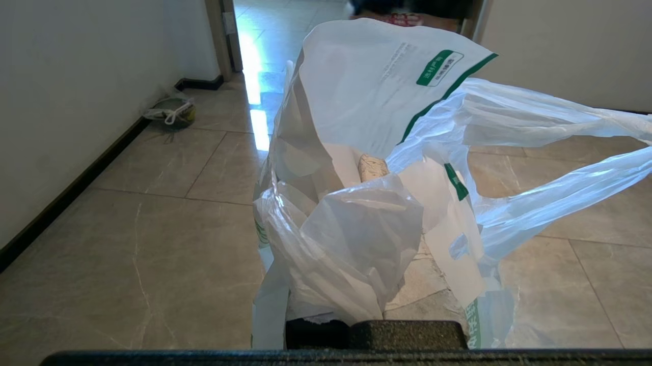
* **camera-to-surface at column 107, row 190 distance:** 113.8 centimeters
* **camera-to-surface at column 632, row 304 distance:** 85.0 centimeters
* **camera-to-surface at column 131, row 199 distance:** 111.4 centimeters
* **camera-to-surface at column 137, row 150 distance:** 131.5 centimeters
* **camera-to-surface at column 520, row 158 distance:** 130.5 centimeters
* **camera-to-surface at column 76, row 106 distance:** 109.0 centimeters
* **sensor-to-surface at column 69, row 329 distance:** 78.4 centimeters
